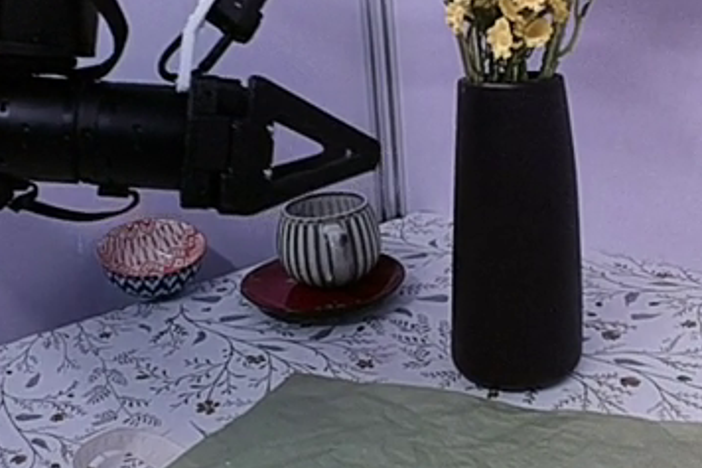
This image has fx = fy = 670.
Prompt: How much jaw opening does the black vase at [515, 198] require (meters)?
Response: 0.085 meters

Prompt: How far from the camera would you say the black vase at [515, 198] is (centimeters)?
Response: 41.4 centimeters

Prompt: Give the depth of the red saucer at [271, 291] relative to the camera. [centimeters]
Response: 64.1 centimeters

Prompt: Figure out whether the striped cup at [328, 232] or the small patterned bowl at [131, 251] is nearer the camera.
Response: The striped cup

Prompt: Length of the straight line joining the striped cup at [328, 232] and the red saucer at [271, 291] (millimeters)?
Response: 86 millimeters

